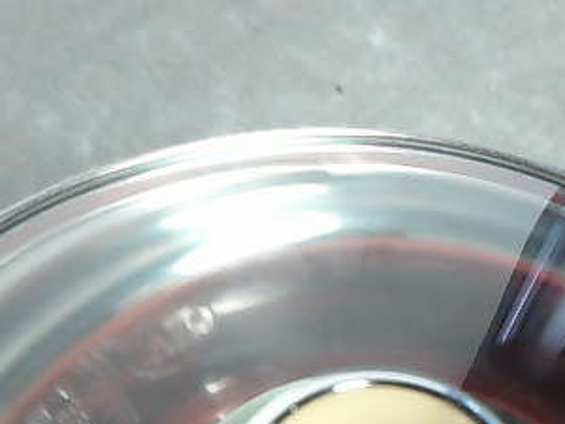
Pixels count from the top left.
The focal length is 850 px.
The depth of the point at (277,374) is 23 cm.
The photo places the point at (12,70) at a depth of 44 cm.
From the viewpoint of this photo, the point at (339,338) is 23 cm away.
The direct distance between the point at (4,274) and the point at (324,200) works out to 8 cm.
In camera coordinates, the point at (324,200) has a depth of 23 cm.
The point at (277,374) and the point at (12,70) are 27 cm apart.
